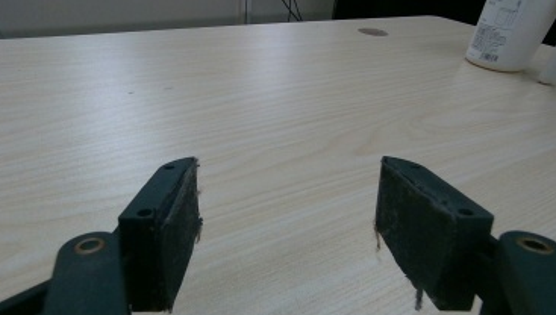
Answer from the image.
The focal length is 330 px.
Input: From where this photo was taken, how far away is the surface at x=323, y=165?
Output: 0.218 metres
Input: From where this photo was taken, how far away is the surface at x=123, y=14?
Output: 1.367 metres
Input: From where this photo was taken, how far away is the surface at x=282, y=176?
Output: 0.205 metres
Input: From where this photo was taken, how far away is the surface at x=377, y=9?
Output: 1.352 metres
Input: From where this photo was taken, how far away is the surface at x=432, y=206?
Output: 0.077 metres
